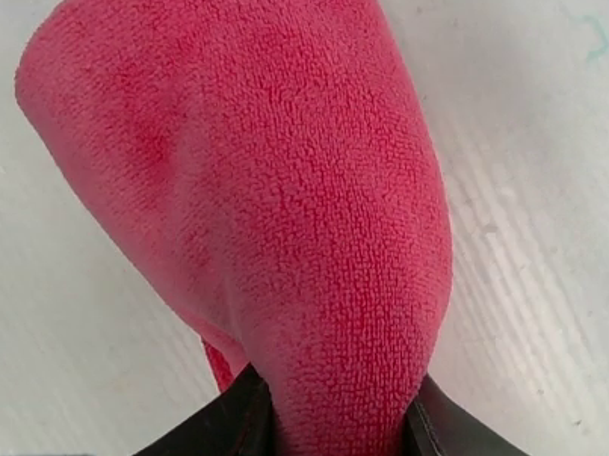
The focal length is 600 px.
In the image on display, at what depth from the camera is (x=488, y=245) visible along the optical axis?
0.582ft

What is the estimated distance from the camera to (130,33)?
12.3cm

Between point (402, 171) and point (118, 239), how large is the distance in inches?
2.59

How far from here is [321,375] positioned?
0.101 m

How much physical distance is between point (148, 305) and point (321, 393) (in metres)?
0.100

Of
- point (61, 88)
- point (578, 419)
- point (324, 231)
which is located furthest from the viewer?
point (578, 419)

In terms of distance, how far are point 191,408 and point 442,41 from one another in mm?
135

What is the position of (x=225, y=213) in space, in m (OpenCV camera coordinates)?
(-0.015, -0.002, 0.113)

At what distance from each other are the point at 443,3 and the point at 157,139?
10.3cm

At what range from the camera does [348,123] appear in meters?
0.116

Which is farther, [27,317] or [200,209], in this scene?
[27,317]

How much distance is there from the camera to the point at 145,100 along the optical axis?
0.123 meters

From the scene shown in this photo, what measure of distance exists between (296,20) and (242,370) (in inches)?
2.84

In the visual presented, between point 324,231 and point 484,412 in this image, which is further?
point 484,412

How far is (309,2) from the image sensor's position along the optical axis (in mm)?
124

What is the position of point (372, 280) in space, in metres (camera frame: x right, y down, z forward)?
(0.012, 0.009, 0.105)

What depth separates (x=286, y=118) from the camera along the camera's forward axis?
11.4cm

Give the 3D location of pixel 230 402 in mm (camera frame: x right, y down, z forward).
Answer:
(-13, 31, 103)

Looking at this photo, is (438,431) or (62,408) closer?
(438,431)

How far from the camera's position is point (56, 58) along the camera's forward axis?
128 mm

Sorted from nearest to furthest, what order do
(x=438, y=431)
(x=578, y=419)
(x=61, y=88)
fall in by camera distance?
(x=438, y=431), (x=61, y=88), (x=578, y=419)

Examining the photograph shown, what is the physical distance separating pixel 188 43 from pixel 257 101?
1.9 centimetres

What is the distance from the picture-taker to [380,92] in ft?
0.400
